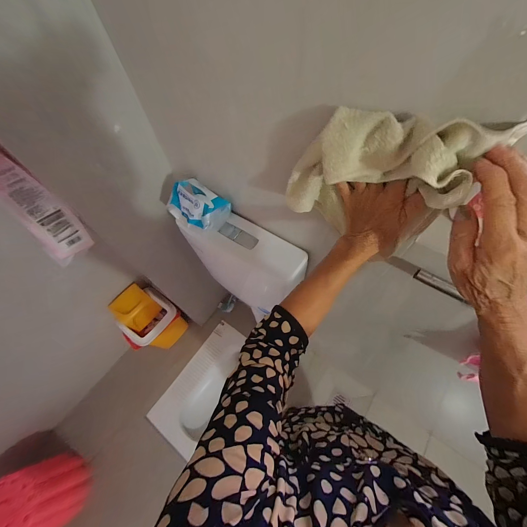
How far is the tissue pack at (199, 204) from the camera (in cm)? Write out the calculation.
Edges: (172, 189), (224, 223)
Physical size: about 15.2 cm
Size in the image = sqrt((224 - 172)^2 + (223 - 189)^2) = 62 px
Focal length: about 230 px
Distance = focal length * physical size / size in the image = 230 * 15.2 / 62 = 56.4 cm
